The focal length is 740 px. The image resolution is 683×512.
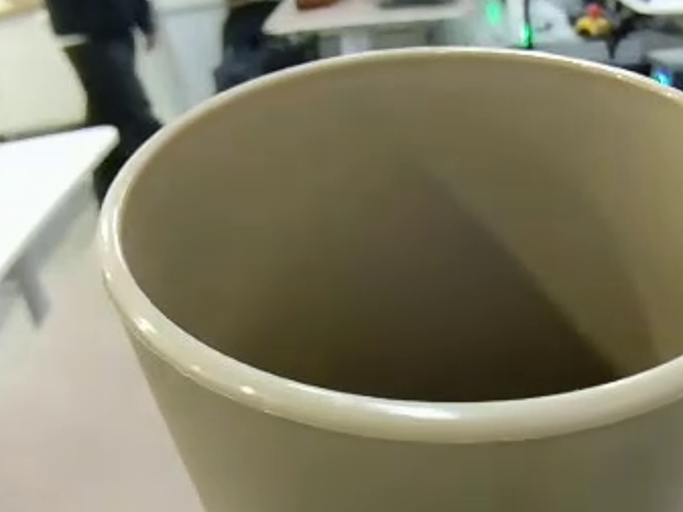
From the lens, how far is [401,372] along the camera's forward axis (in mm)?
136

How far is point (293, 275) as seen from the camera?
0.382ft

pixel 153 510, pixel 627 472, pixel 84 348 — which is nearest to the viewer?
pixel 627 472

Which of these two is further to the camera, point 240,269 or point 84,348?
point 84,348

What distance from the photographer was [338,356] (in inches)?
5.07

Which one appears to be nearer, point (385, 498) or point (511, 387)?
point (385, 498)

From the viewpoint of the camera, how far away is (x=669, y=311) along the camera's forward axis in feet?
0.339

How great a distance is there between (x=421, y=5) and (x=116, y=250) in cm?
209.9

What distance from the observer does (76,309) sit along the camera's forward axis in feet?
2.457

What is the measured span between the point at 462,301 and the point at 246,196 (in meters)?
0.045

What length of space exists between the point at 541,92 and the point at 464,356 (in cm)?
5.2

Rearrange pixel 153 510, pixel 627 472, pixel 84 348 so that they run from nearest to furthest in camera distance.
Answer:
pixel 627 472 < pixel 153 510 < pixel 84 348

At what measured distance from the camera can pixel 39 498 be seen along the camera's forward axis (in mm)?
514

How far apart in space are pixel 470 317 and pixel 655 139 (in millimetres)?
48

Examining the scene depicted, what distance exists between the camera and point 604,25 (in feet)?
6.831

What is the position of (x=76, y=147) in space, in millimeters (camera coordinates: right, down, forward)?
(-475, -193, 1257)

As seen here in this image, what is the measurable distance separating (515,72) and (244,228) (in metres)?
0.046

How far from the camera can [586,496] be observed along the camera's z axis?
0.194 feet

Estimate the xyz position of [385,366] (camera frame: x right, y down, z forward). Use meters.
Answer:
(0.008, 0.020, 0.134)

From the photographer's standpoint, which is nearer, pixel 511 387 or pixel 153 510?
pixel 511 387

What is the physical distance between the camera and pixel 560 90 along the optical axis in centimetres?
10.4

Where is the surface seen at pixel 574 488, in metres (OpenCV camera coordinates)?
(0.019, 0.020, 0.058)

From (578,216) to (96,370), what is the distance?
0.612m
